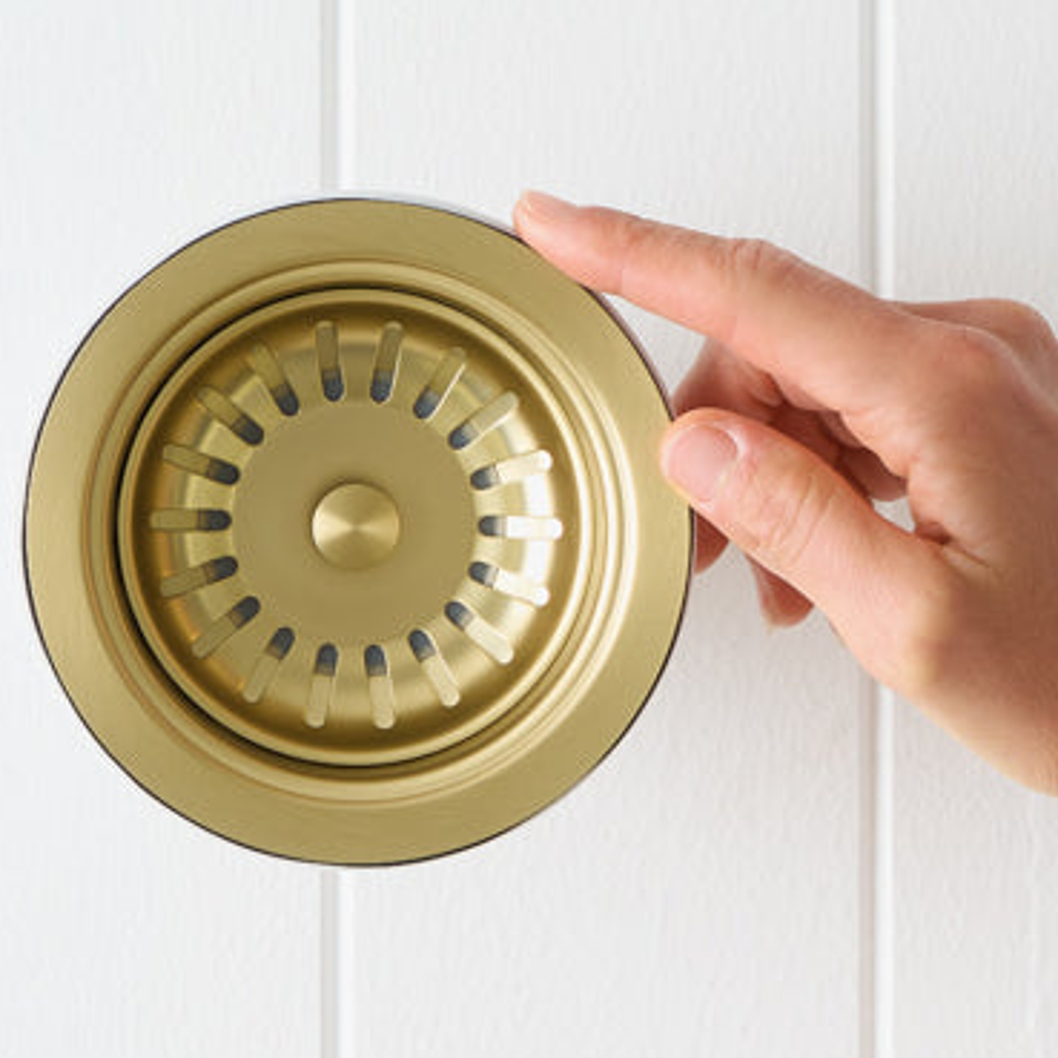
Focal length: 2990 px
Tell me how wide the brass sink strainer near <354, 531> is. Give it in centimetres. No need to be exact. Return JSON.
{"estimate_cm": 11}
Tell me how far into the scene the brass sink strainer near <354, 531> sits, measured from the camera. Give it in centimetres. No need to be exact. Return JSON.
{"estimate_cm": 51}
